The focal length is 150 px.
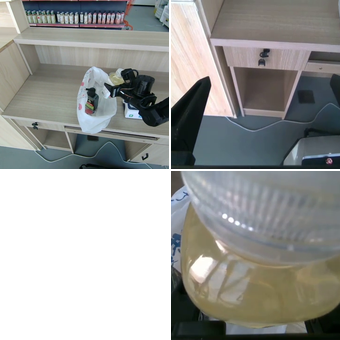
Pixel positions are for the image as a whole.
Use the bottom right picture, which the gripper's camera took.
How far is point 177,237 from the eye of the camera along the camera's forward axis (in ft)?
0.625

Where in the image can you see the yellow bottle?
[273,279]

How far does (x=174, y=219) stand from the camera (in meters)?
0.179

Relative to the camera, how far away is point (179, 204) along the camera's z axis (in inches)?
7.22

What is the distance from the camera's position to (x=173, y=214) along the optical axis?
178mm

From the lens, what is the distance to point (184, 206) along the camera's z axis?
0.189 metres

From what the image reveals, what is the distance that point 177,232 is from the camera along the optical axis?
7.36 inches

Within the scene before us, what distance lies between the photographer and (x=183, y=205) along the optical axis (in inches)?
7.39
